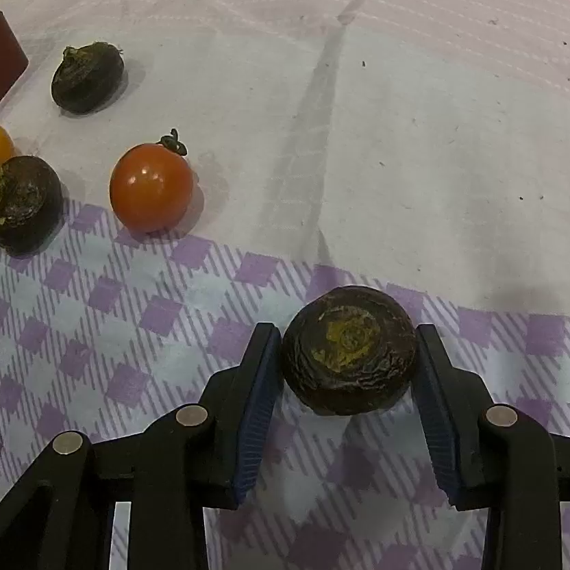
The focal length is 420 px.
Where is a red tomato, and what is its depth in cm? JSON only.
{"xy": [151, 179], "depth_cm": 12.9}
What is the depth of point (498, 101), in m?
0.178
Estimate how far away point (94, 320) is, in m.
0.130
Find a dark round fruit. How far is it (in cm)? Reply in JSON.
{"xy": [90, 73], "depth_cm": 16.6}
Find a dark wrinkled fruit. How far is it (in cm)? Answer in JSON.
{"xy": [348, 345], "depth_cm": 10.5}
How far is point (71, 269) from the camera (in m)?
0.139
